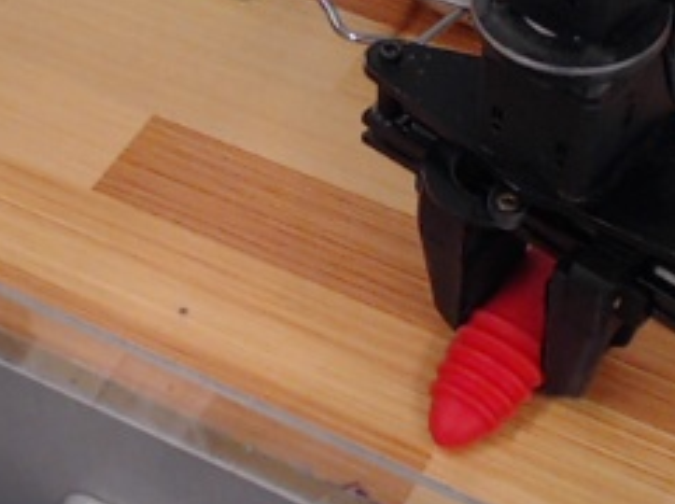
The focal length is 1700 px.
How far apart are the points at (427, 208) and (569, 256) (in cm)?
3.5
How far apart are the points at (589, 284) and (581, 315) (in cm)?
1.1
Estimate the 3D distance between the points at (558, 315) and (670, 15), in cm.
7.5
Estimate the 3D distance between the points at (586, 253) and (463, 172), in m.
0.03
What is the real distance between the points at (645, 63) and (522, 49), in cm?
2.5
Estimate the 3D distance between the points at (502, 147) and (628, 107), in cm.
2.9
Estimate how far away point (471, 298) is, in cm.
41.1
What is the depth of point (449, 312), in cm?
41.2
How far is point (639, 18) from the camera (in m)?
0.34
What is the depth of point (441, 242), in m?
0.40
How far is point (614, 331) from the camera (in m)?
0.38
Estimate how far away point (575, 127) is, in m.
0.34
